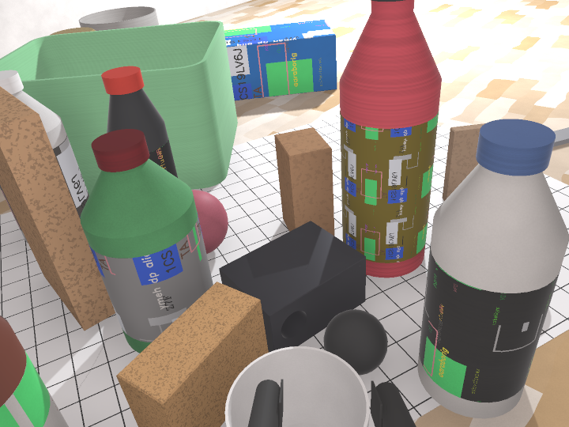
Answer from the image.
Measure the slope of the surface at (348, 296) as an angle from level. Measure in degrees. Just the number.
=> 90
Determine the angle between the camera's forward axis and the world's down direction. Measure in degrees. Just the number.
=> 56
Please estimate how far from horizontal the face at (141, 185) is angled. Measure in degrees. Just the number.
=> 53
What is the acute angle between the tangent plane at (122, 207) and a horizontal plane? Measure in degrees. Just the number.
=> 53
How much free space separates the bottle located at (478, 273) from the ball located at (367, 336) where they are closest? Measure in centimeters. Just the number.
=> 1.9
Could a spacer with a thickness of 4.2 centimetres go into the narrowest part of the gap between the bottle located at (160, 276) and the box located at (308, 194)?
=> yes
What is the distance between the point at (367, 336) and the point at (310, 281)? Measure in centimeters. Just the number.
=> 5.4
